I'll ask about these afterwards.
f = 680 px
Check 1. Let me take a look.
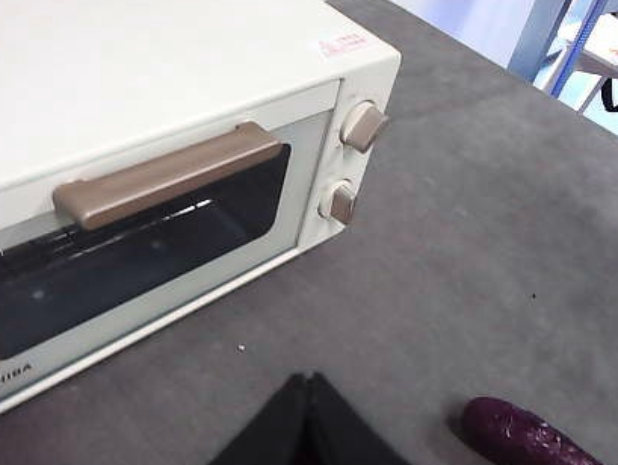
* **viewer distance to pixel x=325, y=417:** 10.8 centimetres
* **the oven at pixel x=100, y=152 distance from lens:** 35.6 centimetres
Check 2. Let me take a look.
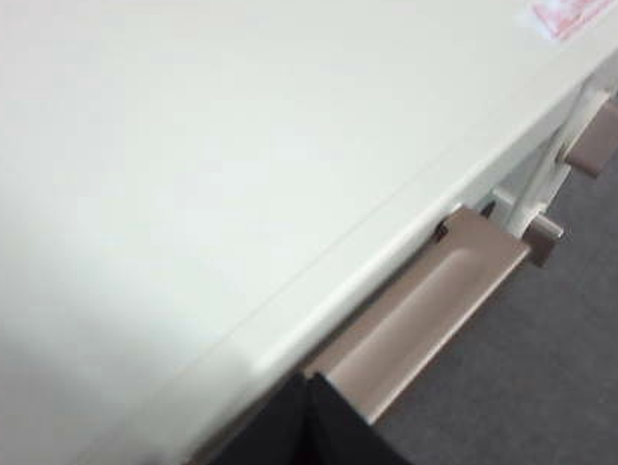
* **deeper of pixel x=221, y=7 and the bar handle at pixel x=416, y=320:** pixel x=221, y=7
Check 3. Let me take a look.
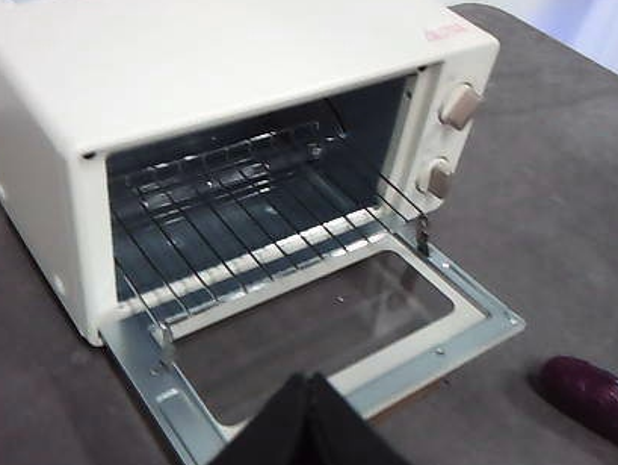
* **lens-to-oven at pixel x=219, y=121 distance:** 43.5 centimetres
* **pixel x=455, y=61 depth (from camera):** 54.2 centimetres
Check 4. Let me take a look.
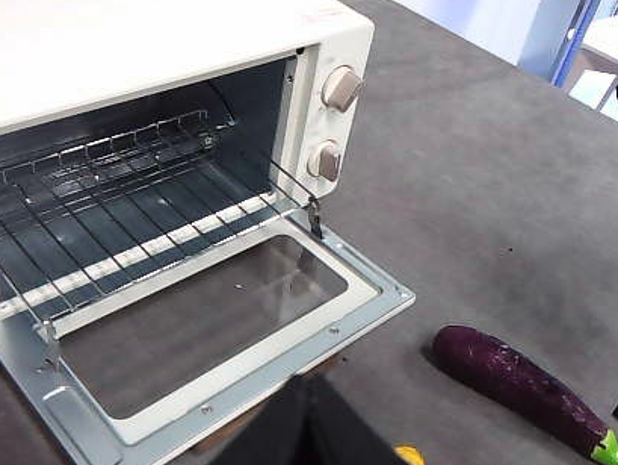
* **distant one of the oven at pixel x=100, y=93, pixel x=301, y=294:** pixel x=301, y=294
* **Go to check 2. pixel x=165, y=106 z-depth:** 22.2 centimetres
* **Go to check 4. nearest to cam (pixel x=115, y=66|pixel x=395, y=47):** pixel x=115, y=66
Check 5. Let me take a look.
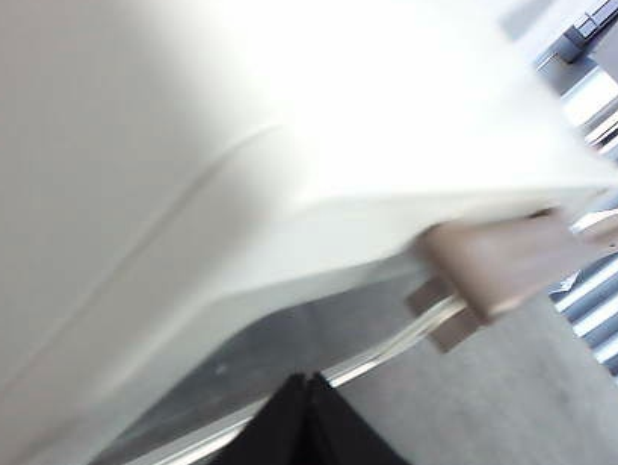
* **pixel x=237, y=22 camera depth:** 11.1 centimetres
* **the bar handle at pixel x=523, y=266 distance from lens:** 18.8 centimetres
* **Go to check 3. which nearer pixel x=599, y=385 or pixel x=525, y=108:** pixel x=599, y=385
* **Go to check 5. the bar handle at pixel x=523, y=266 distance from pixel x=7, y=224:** 13.1 centimetres
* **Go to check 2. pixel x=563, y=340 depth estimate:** 42.3 centimetres
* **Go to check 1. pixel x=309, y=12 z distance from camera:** 52.2 centimetres
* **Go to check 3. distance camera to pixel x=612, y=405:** 51.6 centimetres
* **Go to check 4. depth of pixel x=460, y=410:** 54.5 centimetres
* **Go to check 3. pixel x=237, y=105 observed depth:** 44.0 centimetres
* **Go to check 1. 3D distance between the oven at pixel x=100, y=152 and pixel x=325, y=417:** 28.1 centimetres
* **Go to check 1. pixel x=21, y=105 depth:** 36.8 centimetres
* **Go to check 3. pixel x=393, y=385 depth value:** 48.6 centimetres
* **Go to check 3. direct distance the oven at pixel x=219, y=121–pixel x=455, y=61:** 21.1 centimetres
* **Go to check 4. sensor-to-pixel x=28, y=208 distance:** 58.6 centimetres
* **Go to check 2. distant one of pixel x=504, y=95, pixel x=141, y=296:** pixel x=504, y=95
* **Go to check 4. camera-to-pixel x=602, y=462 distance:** 51.6 centimetres
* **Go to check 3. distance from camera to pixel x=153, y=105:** 42.5 centimetres
